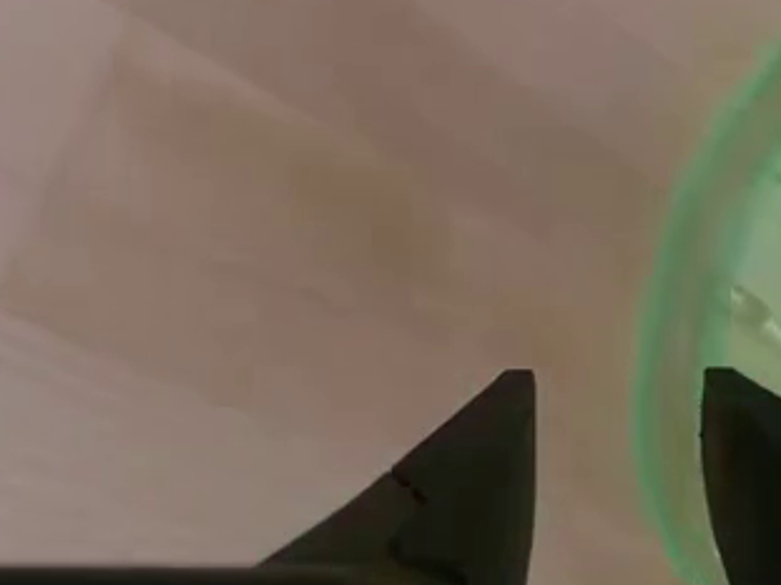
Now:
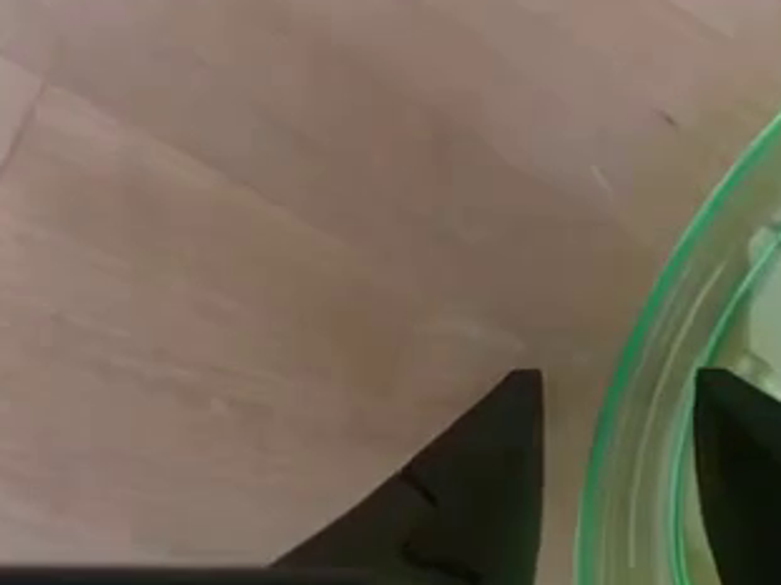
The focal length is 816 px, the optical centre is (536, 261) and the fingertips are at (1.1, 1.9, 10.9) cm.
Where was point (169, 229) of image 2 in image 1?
[234, 145]
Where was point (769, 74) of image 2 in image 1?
[742, 12]
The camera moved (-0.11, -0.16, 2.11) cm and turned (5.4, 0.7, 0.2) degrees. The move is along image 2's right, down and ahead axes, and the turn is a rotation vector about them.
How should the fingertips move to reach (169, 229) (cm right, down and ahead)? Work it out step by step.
Match in image 1: (234, 145)
Lens distortion: small
Without the rotation = (234, 145) rotated by (-5.4, -0.7, -0.2) degrees = (225, 223)
Shift in x = 225 - 169 = 56 px
Pixels from centre = 225 - 536 = -311 px
Depth = (focal length × move right - pixels from centre × move ahead) / shift = (816 × (-0.11) - (-311) × 2.11) / 56 = (-89.76 - (-656.21)) / 56 = 566.45 / 56 = 10.1 cm
Right of the camera = (x - centre x) × depth / focal length = (169 - 536) × 10.1 / 816 = -4.5 cm
Down from the camera = (y - centre y) × depth / focal length = (229 - 261) × 10.1 / 816 = -0.4 cm
From the fingertips = (right, down, depth) - fingertips = (-4.5, -0.4, 10.1) - (1.1, 1.9, 10.9) = (-5.6, -2.3, -0.8) cm
Would closing now pinch that exact spot? no
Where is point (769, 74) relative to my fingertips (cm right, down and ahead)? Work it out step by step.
Match in image 1: (742, 12)
Lens distortion: small
Without the rotation = (742, 12) rotated by (-5.4, -0.7, -0.2) degrees = (726, 94)
Shift in x = 726 - 769 = -43 px
Pixels from centre = 726 - 536 = 190 px
Depth = (focal length × move right - pixels from centre × move ahead) / shift = (816 × (-0.11) - 190 × 2.11) / (-43) = (-89.76 - 400.9) / (-43) = -490.66 / (-43) = 11.4 cm
Right of the camera = (x - centre x) × depth / focal length = (769 - 536) × 11.4 / 816 = 3.3 cm
Down from the camera = (y - centre y) × depth / focal length = (74 - 261) × 11.4 / 816 = -2.6 cm
From the fingertips = (right, down, depth) - fingertips = (3.3, -2.6, 11.4) - (1.1, 1.9, 10.9) = (2.2, -4.5, 0.5) cm
Would closing now pinch that exact spot? no
